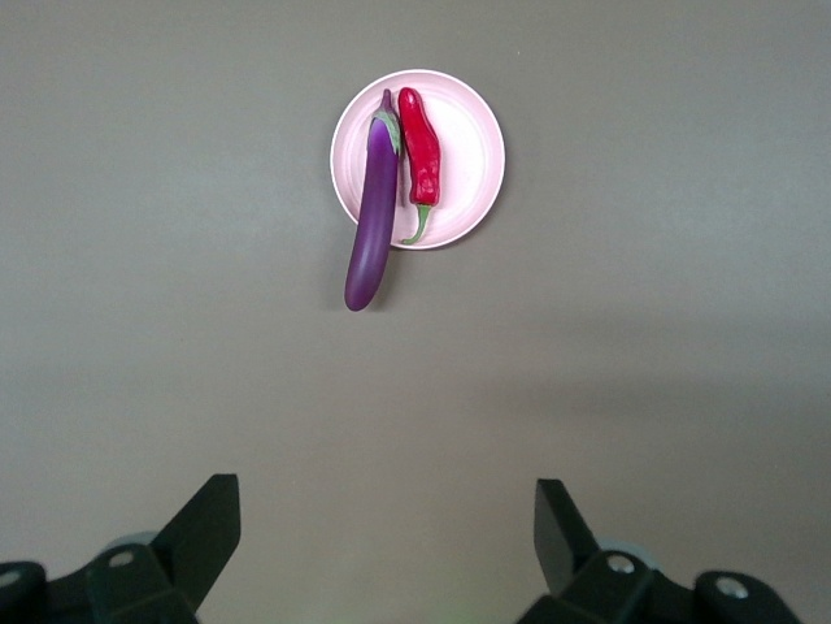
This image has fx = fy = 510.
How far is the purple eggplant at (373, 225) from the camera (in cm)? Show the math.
Physical size ≈ 22.7 cm
Edges: (361, 308), (392, 108)
Size in the image = √((392 - 361)² + (308 - 108)²) = 202 px
Distance = focal length · physical size / size in the image = 510 · 22.7 / 202 = 57.3 cm
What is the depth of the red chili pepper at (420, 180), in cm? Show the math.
Physical size ≈ 15.4 cm
Edges: (419, 93), (422, 233)
Size in the image = √((422 - 419)² + (233 - 93)²) = 140 px
Distance = focal length · physical size / size in the image = 510 · 15.4 / 140 = 56.1 cm
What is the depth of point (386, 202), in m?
0.548
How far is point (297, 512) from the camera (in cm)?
66.3
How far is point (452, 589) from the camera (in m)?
0.664
